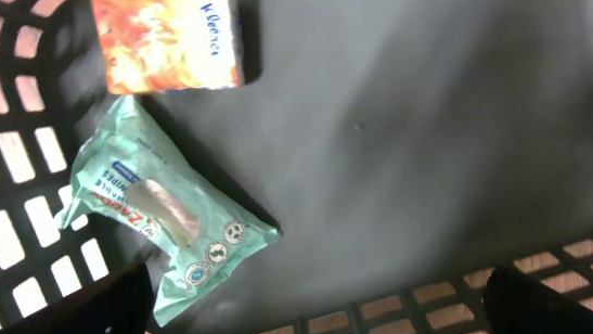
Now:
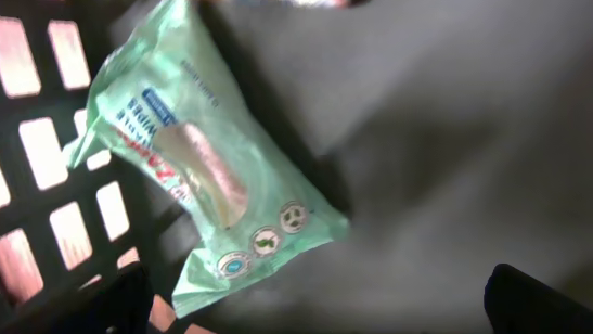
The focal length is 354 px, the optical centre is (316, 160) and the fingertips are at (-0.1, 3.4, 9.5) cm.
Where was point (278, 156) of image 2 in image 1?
[215, 191]
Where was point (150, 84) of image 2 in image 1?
[116, 157]
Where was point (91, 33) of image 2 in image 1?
[63, 131]
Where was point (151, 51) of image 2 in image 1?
[113, 136]
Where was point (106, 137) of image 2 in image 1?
[88, 200]
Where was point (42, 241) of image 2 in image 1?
[48, 284]
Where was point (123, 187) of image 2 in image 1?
[99, 242]
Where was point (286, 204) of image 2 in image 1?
[228, 223]
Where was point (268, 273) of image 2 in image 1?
[223, 279]
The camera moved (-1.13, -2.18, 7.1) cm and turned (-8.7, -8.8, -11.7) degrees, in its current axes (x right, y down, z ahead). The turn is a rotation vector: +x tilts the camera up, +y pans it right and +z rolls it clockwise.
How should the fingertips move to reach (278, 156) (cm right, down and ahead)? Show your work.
In image 1: (215, 191)
Lens distortion: small
With the camera's turn undone = (215, 191) rotated by (8.7, 8.8, 11.7) degrees = (273, 122)
Parallax in y = 122 - 156 = -34 px
Pixels from centre = 122 - 160 = -38 px
Depth = (focal length * move down - pixels from centre * move ahead) / parallax = (354 * (-2.18) - (-38) * 7.1) / (-34) = (-771.72 - (-269.8)) / (-34) = -501.92 / (-34) = 14.8 cm
Right of the camera = (x - centre x) * depth / focal length = (278 - 316) * 14.8 / 354 = -1.6 cm
Down from the camera = (y - centre y) * depth / focal length = (156 - 160) * 14.8 / 354 = -0.2 cm
From the fingertips = (right, down, depth) - fingertips = (-1.6, -0.2, 14.8) - (-0.1, 3.4, 9.5) = (-1.5, -3.6, 5.3) cm
Would closing now pinch that exact spot? no
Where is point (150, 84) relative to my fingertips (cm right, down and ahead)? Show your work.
In image 1: (116, 157)
Lens distortion: small
With the camera's turn undone = (116, 157) rotated by (8.7, 8.8, 11.7) degrees = (189, 72)
Parallax in x = 189 - 150 = 39 px
Pixels from centre = 189 - 316 = -127 px
Depth = (focal length * move right - pixels from centre * move ahead) / parallax = (354 * (-1.13) - (-127) * 7.1) / 39 = (-400.02 - (-901.7)) / 39 = 501.68 / 39 = 12.9 cm
Right of the camera = (x - centre x) * depth / focal length = (150 - 316) * 12.9 / 354 = -6.0 cm
Down from the camera = (y - centre y) * depth / focal length = (84 - 160) * 12.9 / 354 = -2.8 cm
From the fingertips = (right, down, depth) - fingertips = (-6.0, -2.8, 12.9) - (-0.1, 3.4, 9.5) = (-5.9, -6.2, 3.4) cm
Would closing now pinch that exact spot? no
